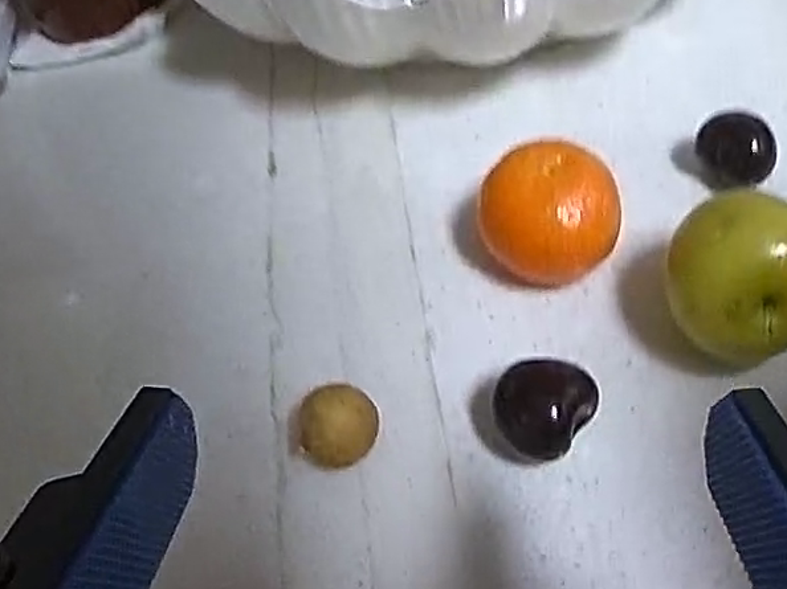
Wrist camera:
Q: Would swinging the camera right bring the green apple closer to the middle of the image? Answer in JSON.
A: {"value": "yes"}
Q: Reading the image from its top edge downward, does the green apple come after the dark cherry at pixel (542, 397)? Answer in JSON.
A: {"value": "no"}
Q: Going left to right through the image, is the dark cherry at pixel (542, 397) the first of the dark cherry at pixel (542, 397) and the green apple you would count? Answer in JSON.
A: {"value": "yes"}
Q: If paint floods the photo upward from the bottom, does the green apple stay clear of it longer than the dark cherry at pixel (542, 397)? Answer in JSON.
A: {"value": "yes"}
